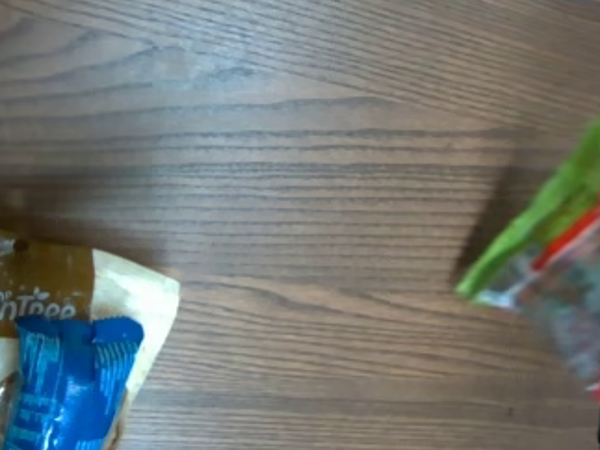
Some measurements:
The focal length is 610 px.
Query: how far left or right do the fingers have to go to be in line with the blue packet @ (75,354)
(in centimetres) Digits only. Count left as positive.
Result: 8.7
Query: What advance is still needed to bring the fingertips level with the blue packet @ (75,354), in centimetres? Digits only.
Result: 13.2
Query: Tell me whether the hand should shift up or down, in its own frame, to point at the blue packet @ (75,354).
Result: down
